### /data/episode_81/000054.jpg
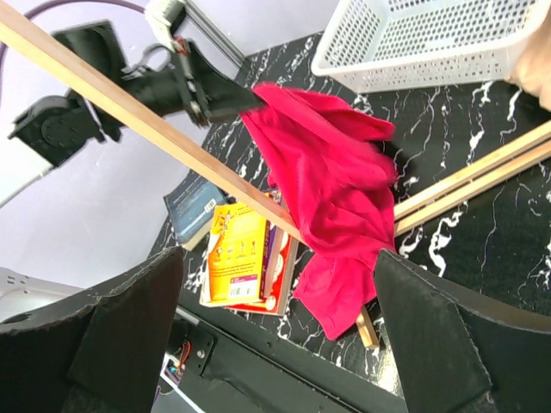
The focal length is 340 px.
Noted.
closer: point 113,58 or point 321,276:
Point 113,58
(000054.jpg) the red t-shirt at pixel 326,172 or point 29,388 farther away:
The red t-shirt at pixel 326,172
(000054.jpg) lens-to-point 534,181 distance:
406mm
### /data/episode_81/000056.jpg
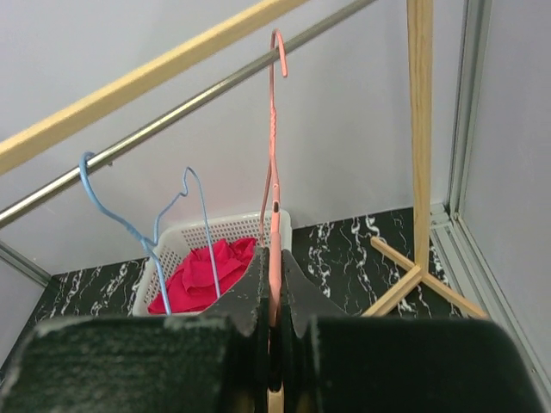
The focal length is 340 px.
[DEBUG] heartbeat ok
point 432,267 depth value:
713mm
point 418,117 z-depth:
431mm
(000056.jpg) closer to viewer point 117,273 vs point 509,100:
Point 509,100
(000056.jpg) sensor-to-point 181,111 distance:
252mm
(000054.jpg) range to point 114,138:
432mm
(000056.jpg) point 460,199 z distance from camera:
794mm
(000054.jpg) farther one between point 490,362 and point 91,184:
Point 91,184
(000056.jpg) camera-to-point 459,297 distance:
626mm
